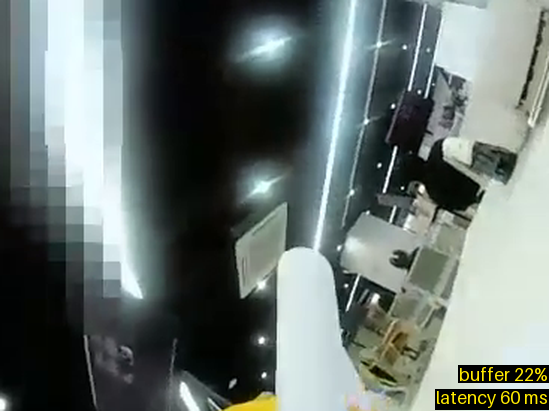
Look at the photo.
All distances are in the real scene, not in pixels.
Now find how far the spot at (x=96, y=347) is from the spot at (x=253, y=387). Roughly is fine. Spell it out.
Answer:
Four hundred eighty centimetres.
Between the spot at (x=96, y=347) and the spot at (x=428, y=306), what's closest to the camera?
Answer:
The spot at (x=96, y=347).
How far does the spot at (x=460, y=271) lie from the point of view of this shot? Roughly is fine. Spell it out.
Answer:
Seventy-six centimetres.
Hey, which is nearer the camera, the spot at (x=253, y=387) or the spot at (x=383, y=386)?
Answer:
The spot at (x=383, y=386).
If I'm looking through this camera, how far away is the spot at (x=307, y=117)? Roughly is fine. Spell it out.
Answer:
Three hundred eighty-one centimetres.
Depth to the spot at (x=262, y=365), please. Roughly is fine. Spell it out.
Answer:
Four hundred eighty-one centimetres.
